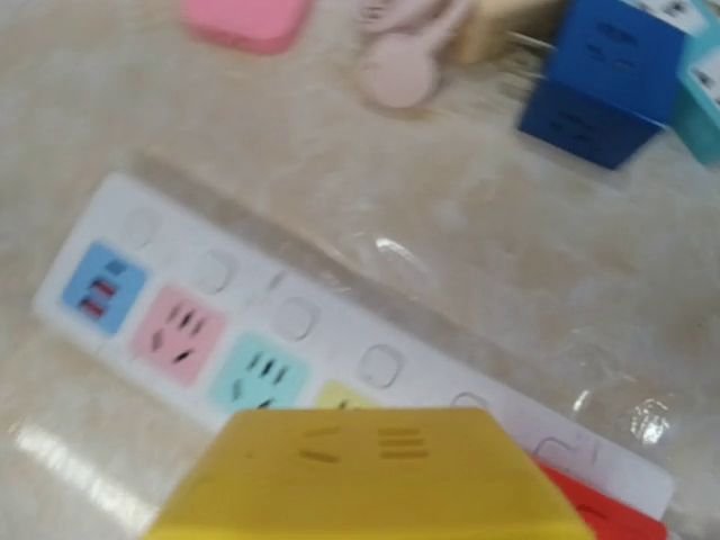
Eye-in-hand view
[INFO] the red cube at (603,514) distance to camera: 17.0 cm
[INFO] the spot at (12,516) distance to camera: 25.4 cm
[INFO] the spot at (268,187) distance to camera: 28.5 cm
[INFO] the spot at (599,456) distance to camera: 23.0 cm
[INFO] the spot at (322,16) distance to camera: 30.3 cm
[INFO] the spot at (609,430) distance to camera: 26.1 cm
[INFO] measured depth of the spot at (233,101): 29.4 cm
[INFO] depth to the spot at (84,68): 29.9 cm
